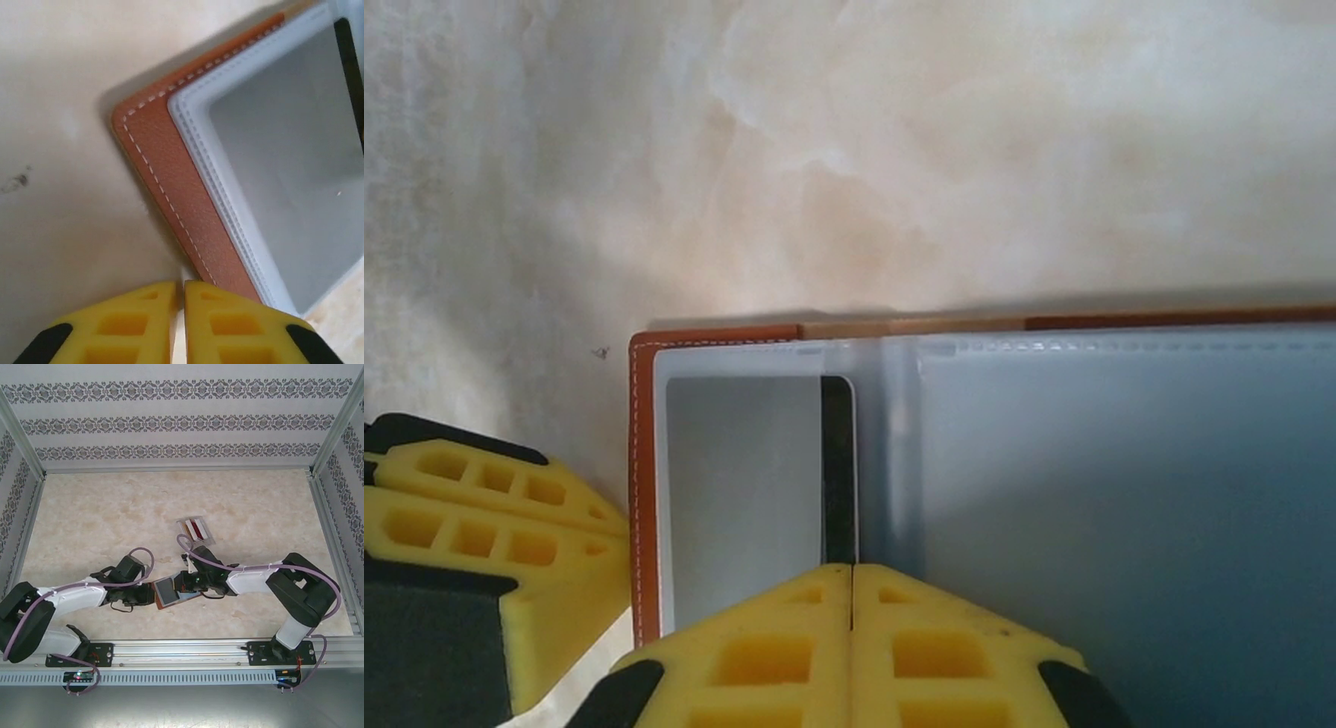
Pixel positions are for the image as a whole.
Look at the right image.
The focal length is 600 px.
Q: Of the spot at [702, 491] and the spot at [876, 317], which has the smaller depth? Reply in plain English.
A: I'd say the spot at [876, 317].
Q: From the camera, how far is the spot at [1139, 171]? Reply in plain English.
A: The spot at [1139, 171] sits about 3 inches away.
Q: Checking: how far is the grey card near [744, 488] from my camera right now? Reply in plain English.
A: Somewhere near 5 inches.
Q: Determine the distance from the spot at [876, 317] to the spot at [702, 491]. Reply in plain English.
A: It comes to 2 inches.
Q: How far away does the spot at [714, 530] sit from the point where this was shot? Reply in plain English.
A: About 5 inches.
